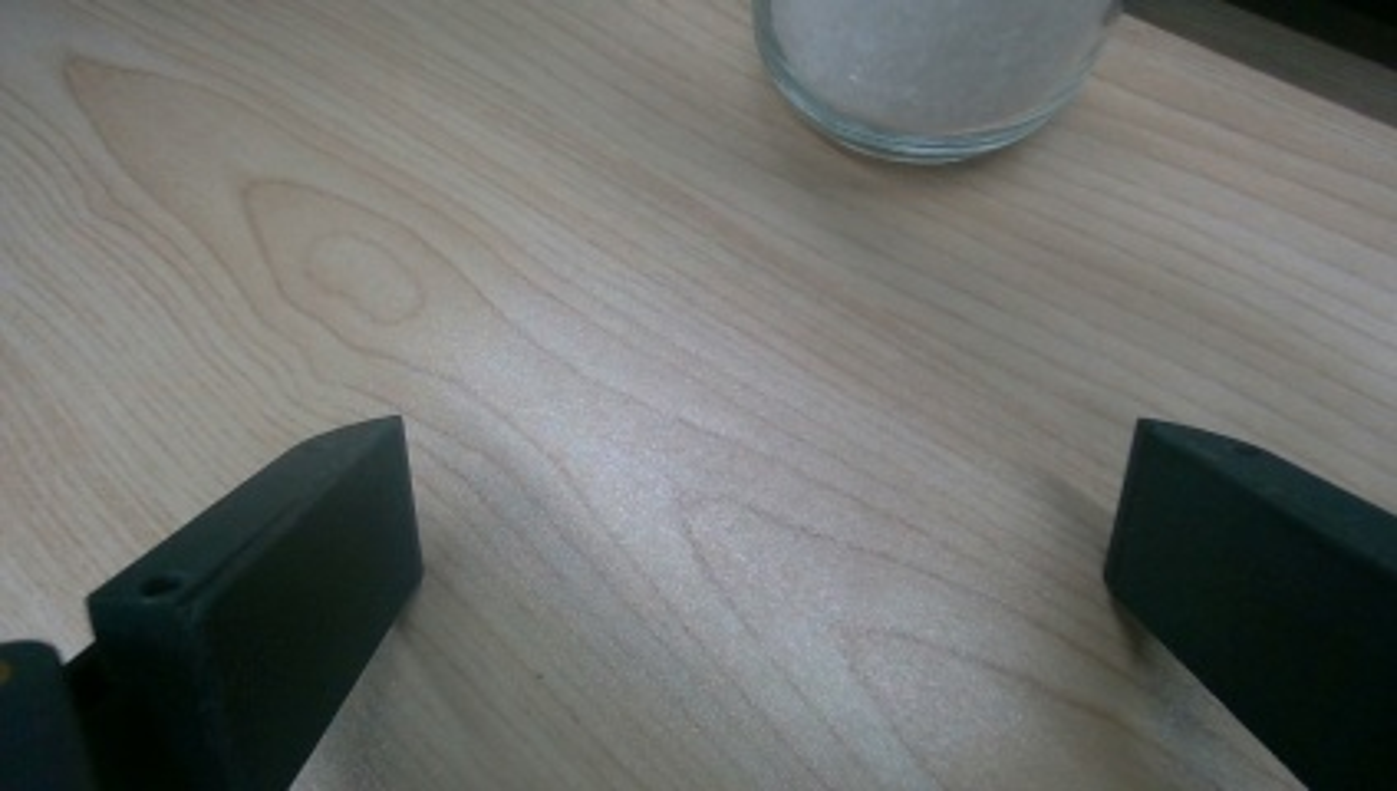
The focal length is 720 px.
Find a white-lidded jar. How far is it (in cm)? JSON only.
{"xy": [924, 77], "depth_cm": 9.5}
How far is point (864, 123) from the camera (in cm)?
10.7
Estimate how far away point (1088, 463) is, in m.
0.10
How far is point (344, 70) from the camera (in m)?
0.13
